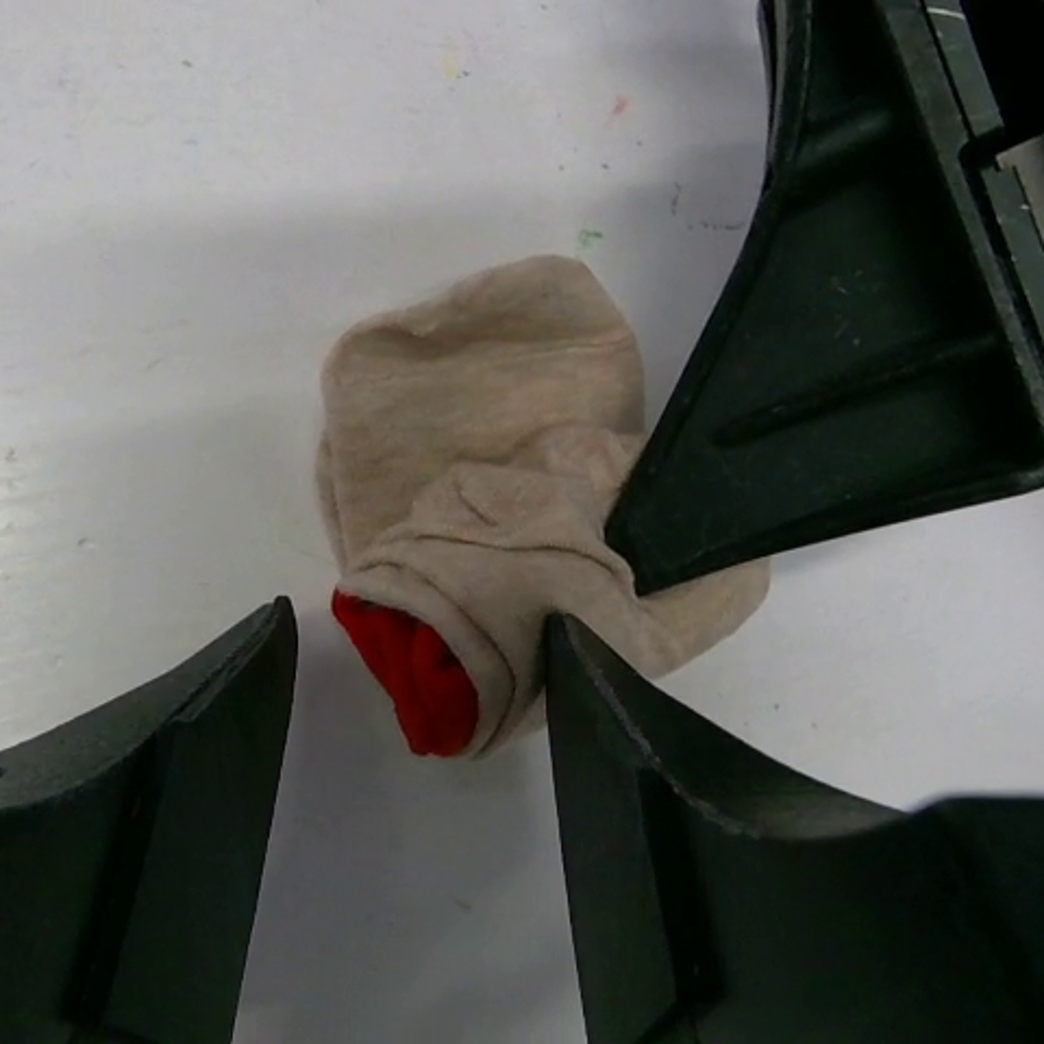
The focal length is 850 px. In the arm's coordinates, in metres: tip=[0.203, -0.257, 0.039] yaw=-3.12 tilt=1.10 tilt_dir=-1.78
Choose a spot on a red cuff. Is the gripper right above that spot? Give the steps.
Red cuff: at (405, 653)
Going straight down, the gripper lands at: (412, 629)
Gap right in the image ≈ 0.001 m
Gap up in the image ≈ -0.004 m
Image right, in the arm's axes = (cos(yaw), sin(yaw)) = (cos(-3.12), sin(-3.12)) = (-1.000, -0.022)
Image up, in the arm's axes = (-sin(yaw), cos(yaw)) = (0.022, -1.000)
Move = gap right × image right + gap up × image up = 0.001 × (-1.000, -0.022) + (-0.004) × (0.022, -1.000) = (-0.001, 0.004) m
Target = tip + move = (0.203, -0.257) + (-0.001, 0.004) = (0.202, -0.253) m
Length of the move = √((-0.001)² + 0.004²) = 0.004 m
Lined up (within 0.02 m)? 0.004 < 0.02, so yes
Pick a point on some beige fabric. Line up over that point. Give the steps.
Beige fabric: at (483, 403)
Going straight down, the gripper lands at: (412, 629)
Gap right in the image ≈ 0.018 m
Gap up in the image ≈ 0.047 m
Image right, in the arm's axes = (cos(yaw), sin(yaw)) = (cos(-3.12), sin(-3.12)) = (-1.000, -0.022)
Image up, in the arm's axes = (-sin(yaw), cos(yaw)) = (0.022, -1.000)
Move = gap right × image right + gap up × image up = 0.018 × (-1.000, -0.022) + 0.047 × (0.022, -1.000) = (-0.017, -0.047) m
Target = tip + move = (0.203, -0.257) + (-0.017, -0.047) = (0.186, -0.304) m
Length of the move = √((-0.017)² + (-0.047)²) = 0.050 m
Lined up already (within 0.02 m)? 0.050 ≥ 0.02, so no
